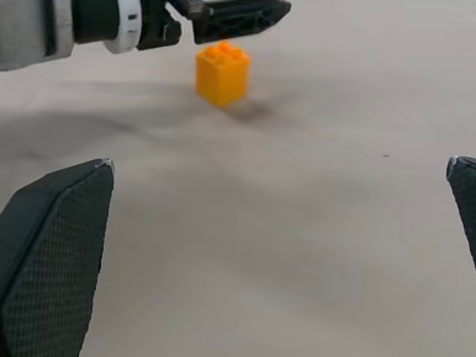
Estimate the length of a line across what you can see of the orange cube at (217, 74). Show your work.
True size: about 4.1 cm
Edges: (195, 74), (248, 74)
Apparent size = 248 - 195 = 53 px
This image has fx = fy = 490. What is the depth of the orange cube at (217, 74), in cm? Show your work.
Depth = focal length * true size / apparent size = 490 * 4.1 / 53 = 37.9 cm
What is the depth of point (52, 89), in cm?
38.5
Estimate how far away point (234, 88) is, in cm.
37.5
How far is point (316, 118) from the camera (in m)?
0.379
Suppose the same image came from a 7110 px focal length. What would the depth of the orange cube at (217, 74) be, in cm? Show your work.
Depth = focal length * true size / apparent size = 7110 * 4.1 / 53 = 550.0 cm
